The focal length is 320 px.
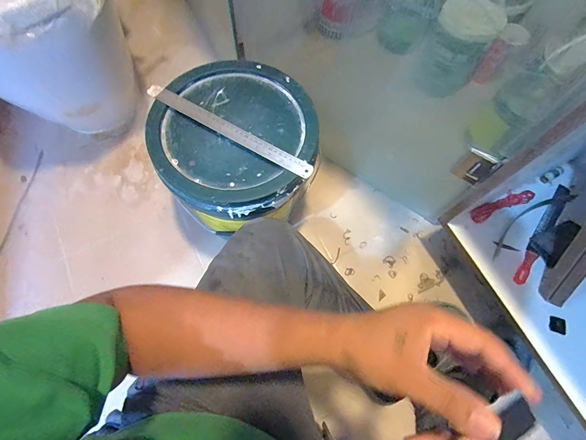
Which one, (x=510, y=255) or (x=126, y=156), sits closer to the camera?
(x=510, y=255)

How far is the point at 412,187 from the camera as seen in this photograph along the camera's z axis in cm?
90.2

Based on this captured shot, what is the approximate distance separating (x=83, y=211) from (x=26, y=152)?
28.1 centimetres

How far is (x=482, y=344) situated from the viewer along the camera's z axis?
239 mm

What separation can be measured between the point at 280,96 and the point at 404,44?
1.817ft

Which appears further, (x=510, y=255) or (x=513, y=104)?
(x=513, y=104)

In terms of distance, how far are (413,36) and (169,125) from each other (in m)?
0.761

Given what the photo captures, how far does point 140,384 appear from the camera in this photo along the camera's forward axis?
16.57 inches

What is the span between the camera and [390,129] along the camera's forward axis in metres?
0.946

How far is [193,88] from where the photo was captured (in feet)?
2.014

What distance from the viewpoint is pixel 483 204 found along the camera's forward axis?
703 mm

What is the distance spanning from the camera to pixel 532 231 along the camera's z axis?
0.696 meters

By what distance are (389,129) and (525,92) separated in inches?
13.81

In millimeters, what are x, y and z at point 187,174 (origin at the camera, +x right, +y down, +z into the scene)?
(-182, -78, 545)

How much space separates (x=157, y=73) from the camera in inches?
42.09

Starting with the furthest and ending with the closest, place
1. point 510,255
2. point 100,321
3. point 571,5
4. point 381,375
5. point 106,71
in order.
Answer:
point 571,5 > point 106,71 > point 510,255 > point 100,321 > point 381,375

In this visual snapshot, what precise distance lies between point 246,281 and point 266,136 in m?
0.270

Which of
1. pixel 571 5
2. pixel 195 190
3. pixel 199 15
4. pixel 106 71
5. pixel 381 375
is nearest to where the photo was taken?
pixel 381 375

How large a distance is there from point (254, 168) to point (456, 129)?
667 mm

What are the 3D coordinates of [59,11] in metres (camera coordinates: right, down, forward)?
(-0.402, -0.359, 0.544)

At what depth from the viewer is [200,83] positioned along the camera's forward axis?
61.8 centimetres

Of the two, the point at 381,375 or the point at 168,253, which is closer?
the point at 381,375

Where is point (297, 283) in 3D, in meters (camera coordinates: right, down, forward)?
(0.007, 0.104, 0.519)
